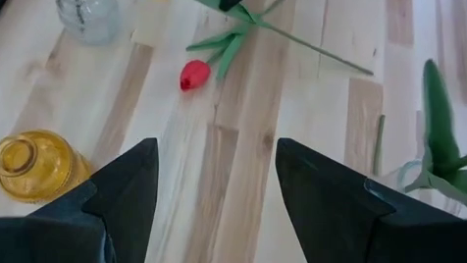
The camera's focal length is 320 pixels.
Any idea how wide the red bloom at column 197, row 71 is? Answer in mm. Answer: My estimate is 31 millimetres.
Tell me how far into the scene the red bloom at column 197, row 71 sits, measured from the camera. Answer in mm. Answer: It's 388 millimetres away.
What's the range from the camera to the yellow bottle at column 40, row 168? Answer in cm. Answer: Approximately 25.9 centimetres.
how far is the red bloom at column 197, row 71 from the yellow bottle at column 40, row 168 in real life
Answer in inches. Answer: It's about 8.1 inches.
